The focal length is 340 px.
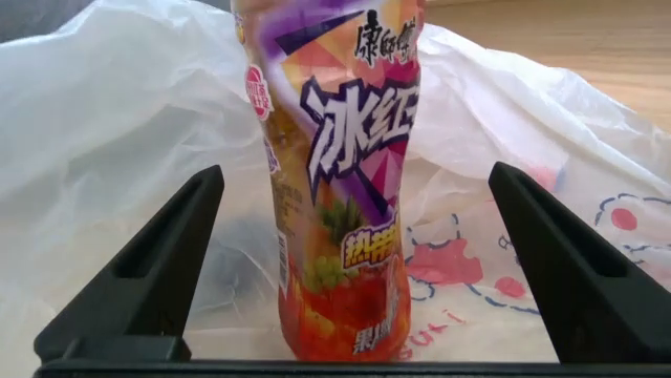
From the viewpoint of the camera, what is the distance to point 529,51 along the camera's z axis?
328mm

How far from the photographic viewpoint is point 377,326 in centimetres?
14.0

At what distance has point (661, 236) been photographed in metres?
0.143

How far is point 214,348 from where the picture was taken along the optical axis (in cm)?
16.6

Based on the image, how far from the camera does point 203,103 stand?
0.157 m

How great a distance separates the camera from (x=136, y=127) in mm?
147

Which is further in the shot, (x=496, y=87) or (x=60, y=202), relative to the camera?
(x=496, y=87)

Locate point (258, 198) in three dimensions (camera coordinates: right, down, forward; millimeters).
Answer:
(-47, 6, 218)

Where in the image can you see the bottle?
(338, 200)

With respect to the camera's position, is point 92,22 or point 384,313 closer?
point 92,22

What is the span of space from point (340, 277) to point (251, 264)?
8.7cm

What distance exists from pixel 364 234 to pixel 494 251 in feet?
0.432

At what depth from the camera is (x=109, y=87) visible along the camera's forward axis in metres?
0.122

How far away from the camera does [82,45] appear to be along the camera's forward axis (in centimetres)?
10.2

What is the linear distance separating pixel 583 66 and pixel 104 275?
0.399 meters

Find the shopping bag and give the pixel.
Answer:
(115, 158)

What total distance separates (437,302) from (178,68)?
0.175 metres

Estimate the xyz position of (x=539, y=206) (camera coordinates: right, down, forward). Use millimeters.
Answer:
(59, 5, 96)

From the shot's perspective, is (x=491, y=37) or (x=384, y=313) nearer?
(x=384, y=313)
